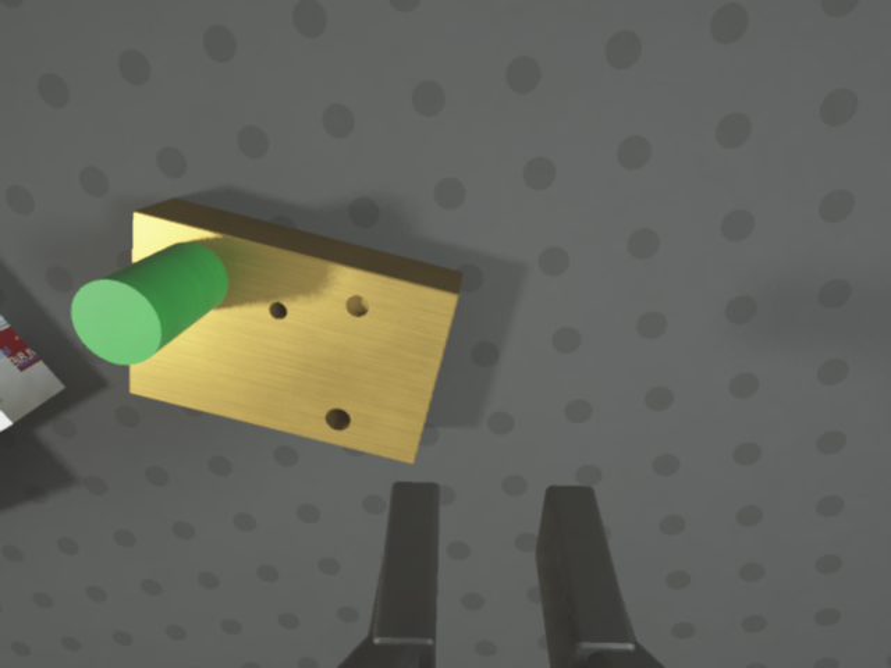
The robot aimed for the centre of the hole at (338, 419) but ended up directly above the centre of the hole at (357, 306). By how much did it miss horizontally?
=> 4 cm
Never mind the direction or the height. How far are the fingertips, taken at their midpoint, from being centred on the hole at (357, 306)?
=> 5 cm
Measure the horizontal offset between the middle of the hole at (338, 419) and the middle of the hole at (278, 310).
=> 4 cm
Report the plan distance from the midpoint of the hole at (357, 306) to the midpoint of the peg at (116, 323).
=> 6 cm
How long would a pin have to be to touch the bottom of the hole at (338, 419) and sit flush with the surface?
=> 1 cm
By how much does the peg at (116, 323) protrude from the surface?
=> 4 cm
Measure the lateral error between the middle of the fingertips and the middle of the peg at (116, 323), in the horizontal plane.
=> 10 cm
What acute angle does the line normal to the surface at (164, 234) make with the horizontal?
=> 90°
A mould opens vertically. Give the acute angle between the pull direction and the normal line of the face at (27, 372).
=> 90°
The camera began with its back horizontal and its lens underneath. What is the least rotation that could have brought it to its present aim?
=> 23°
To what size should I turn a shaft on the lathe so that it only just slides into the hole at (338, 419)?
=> 1 cm
